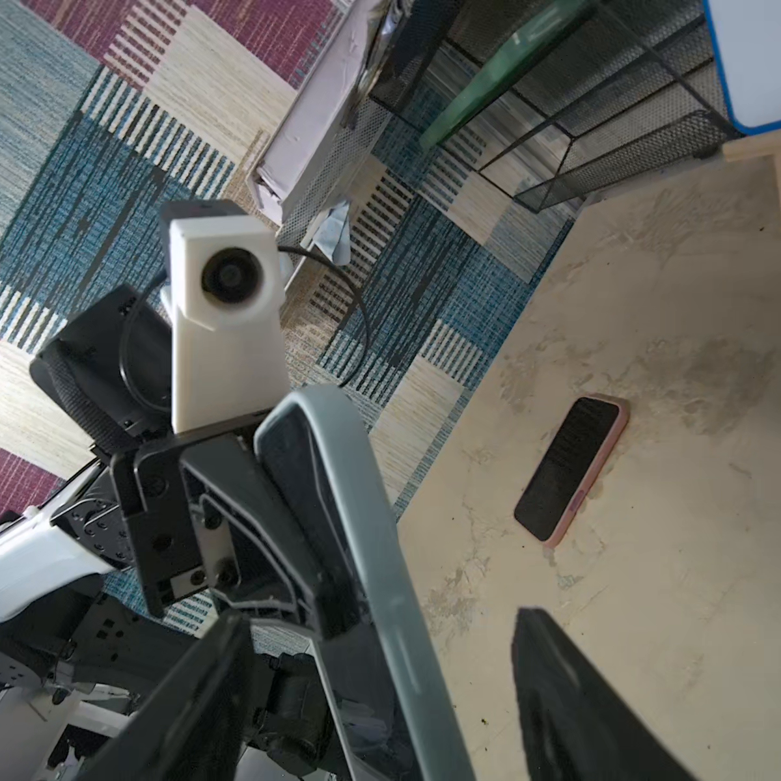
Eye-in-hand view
how far do the fingers have to go forward to get to the pink-edged phone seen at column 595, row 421
[A] 13.1 in
[B] 33.4 in
[C] 20.9 in
[D] 8.2 in
A

Is the pink-edged phone left or right of the gripper, and by how much?
[A] right by 8.6 in
[B] left by 8.6 in
A

